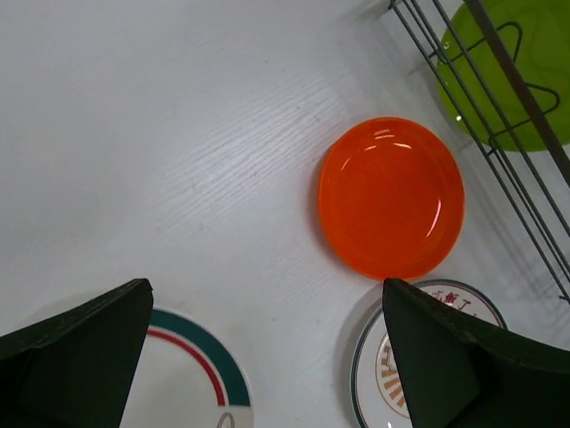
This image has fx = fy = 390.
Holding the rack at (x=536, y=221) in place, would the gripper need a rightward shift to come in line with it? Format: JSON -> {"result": true}
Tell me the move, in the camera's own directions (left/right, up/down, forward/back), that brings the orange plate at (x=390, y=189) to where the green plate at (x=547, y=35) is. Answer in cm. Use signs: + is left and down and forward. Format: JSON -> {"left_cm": -10.4, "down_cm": -11.1, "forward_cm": -6.5}
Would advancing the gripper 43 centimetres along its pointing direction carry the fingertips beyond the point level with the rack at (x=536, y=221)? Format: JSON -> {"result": true}
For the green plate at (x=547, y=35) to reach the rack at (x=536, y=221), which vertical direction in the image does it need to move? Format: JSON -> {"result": "down"}
